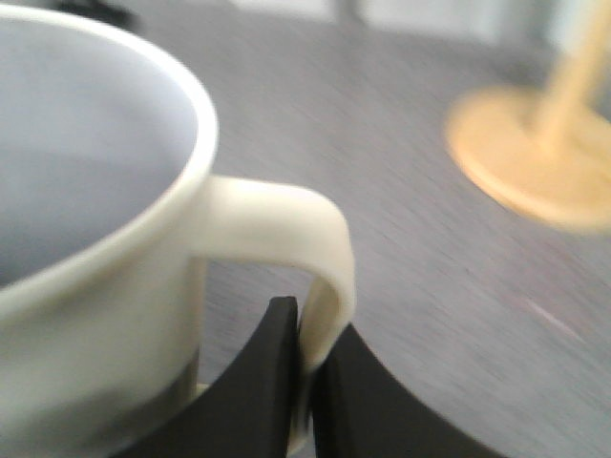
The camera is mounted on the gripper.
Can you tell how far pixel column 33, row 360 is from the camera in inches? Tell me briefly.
Maybe 2.7 inches.
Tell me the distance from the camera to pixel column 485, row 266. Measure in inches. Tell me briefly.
Depth: 10.6 inches.
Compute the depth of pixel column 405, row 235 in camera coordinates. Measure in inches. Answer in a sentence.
That's 11.1 inches.
